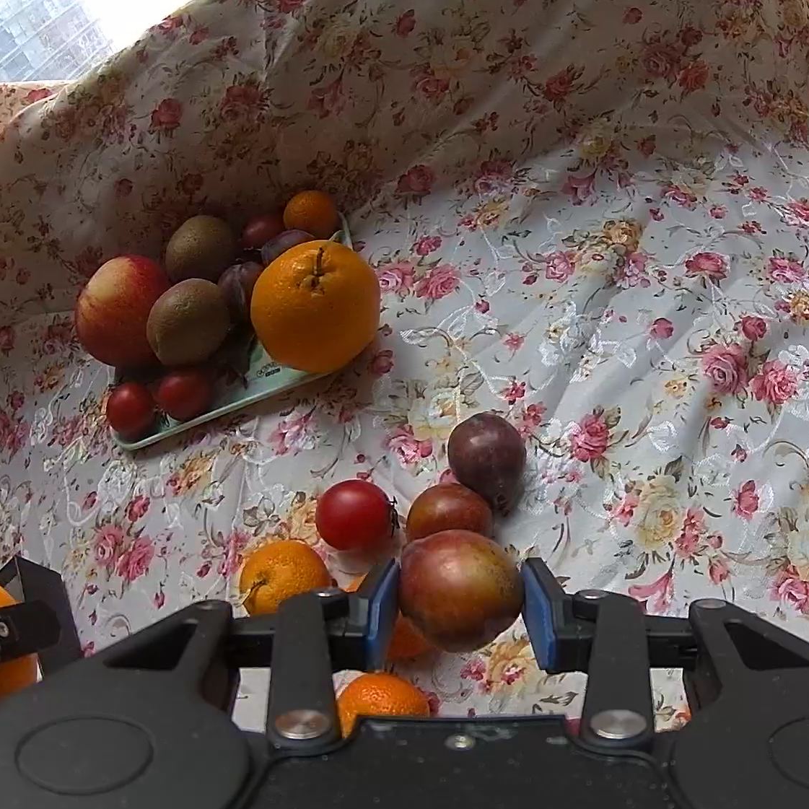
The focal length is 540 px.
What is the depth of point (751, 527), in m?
0.215
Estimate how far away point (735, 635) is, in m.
0.078
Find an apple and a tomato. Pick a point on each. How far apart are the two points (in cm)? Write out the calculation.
Apple: at (114, 304), depth: about 26.2 cm
Tomato: at (354, 513), depth: about 22.5 cm
Gap across the image: about 19.5 cm
Depth gap = 26.2 - 22.5 = 3.7 cm
Distance = sqrt(gap across the image^2 + depth gap^2) = sqrt(19.5^2 + 3.7^2) = 19.8 cm
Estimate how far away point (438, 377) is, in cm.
27.7
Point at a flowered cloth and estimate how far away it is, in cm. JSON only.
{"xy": [663, 216], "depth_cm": 30.5}
